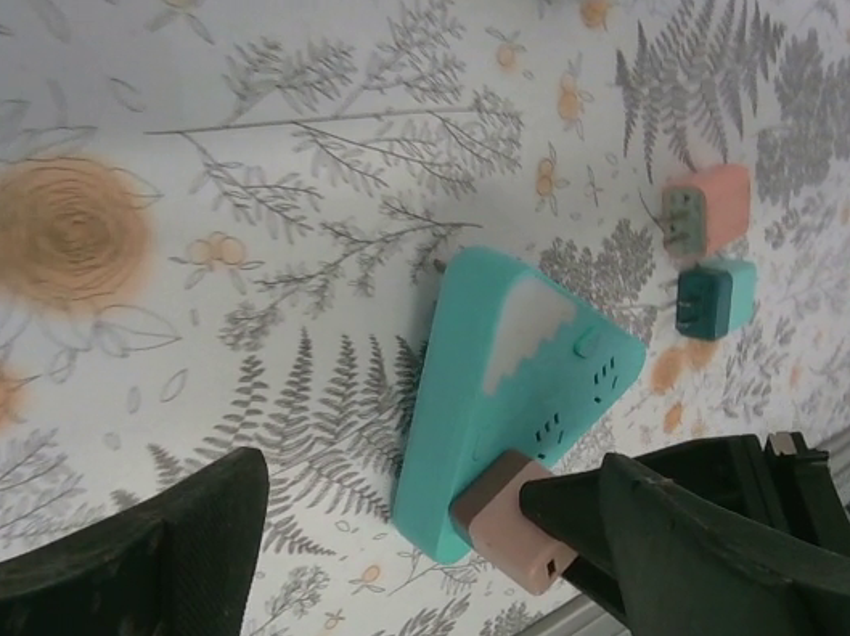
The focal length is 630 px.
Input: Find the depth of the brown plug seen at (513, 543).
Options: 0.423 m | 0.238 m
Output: 0.238 m
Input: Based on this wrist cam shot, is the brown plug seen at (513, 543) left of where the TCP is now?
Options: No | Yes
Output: No
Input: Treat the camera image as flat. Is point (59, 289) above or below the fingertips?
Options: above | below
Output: above
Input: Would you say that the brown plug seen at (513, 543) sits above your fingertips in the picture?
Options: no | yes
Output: no
